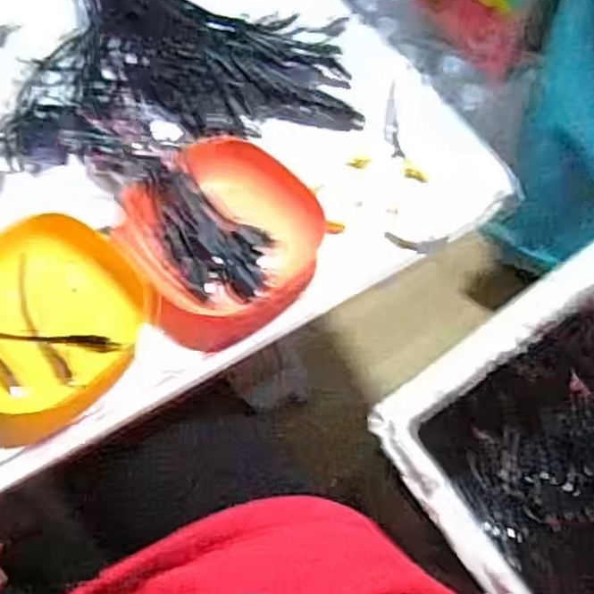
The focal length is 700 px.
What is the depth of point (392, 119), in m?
0.583
